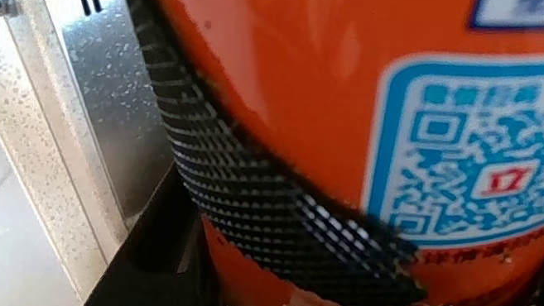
Distance from camera: which is greater, pixel 56,272 or pixel 118,99? Return JSON.
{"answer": "pixel 56,272"}
Tell me how far into the scene pixel 80,226 sits, measured from the camera. Report lengths in centimetres. Return JSON.
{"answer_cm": 63.3}
Which has the lower depth value, pixel 72,272 or pixel 146,141? Return JSON.
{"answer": "pixel 146,141"}
Quick one: depth of pixel 18,86 (centimetres)? Return JSON.
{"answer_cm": 50.9}
Give the depth of pixel 48,193 relative to the camera. Report lengths in centimetres. Return JSON.
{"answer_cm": 58.6}
What's the distance between pixel 18,86 and pixel 118,99 (centimetres)? Return JSON.
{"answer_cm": 11.1}
Any idea how far pixel 56,272 is from pixel 146,141 (centimetres)? Return JSON.
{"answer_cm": 25.1}
